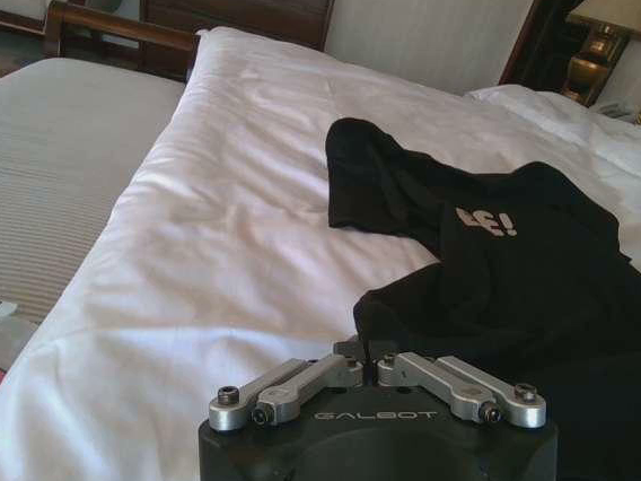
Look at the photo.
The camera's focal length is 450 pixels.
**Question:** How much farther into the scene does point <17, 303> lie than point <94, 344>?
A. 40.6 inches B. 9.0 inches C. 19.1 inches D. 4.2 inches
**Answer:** B. 9.0 inches

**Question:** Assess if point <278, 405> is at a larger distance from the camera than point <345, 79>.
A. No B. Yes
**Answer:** A. No

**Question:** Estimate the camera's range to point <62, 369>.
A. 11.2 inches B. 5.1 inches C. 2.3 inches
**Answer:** A. 11.2 inches

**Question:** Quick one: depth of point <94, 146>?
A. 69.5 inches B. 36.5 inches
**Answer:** B. 36.5 inches

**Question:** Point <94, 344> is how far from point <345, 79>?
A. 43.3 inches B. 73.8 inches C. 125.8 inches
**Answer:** A. 43.3 inches

